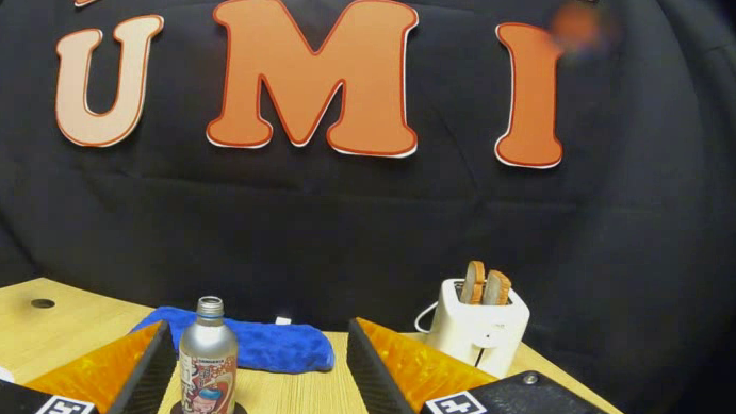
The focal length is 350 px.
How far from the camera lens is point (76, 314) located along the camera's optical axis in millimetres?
385

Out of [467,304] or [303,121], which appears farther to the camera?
[303,121]

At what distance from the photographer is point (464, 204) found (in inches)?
19.93

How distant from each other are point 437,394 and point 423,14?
22.16 inches

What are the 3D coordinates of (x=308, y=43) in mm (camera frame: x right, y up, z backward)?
(-75, 280, -456)

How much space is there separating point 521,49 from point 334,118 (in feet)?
1.156

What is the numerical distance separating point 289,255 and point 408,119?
29.0cm

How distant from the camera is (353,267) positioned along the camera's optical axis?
51.8cm

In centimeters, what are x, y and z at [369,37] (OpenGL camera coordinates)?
(1.9, 28.6, -46.2)

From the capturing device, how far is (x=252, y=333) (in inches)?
17.39

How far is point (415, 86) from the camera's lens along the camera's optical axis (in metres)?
0.477

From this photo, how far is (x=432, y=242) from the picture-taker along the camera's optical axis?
51.6 centimetres

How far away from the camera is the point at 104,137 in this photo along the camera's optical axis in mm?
443

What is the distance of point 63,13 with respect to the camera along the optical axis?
0.405 metres

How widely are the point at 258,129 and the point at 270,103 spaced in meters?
0.047

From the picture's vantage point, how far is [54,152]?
43.9 centimetres

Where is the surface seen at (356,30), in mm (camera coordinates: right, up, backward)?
(1, 302, -460)

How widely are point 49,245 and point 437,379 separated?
746 millimetres

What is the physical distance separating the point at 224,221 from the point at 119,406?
0.455 meters

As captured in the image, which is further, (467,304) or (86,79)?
(86,79)
